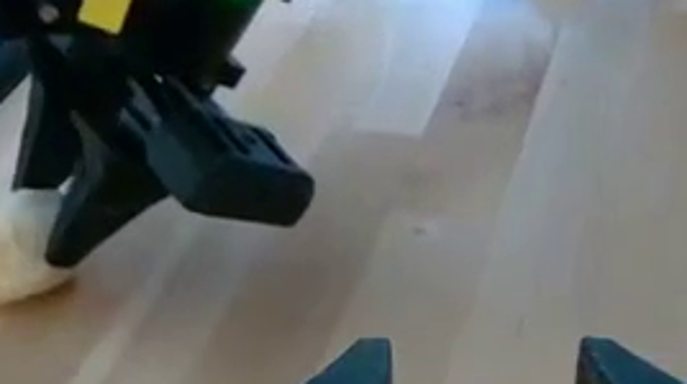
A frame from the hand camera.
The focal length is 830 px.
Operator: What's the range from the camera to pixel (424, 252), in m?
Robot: 0.343 meters
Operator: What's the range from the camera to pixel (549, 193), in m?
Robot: 0.354 meters
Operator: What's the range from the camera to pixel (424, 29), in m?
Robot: 0.457 meters
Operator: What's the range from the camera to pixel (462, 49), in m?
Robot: 0.437 meters
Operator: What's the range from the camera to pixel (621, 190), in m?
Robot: 0.348 meters
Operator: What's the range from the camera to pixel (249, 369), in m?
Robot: 0.318 meters
